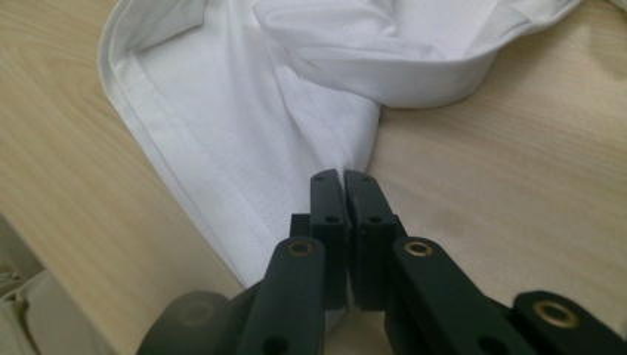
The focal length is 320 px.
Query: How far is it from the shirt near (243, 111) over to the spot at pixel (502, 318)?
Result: 12.8 cm
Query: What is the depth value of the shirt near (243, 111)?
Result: 14.9 cm
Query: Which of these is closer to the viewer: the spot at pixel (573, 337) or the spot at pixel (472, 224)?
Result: the spot at pixel (573, 337)
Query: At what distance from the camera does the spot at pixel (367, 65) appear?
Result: 12.5 cm
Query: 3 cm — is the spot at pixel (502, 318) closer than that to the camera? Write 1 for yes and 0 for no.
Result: 0
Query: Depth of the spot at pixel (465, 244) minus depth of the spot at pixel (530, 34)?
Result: -3.9 cm
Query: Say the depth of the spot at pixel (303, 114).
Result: 12.8 cm
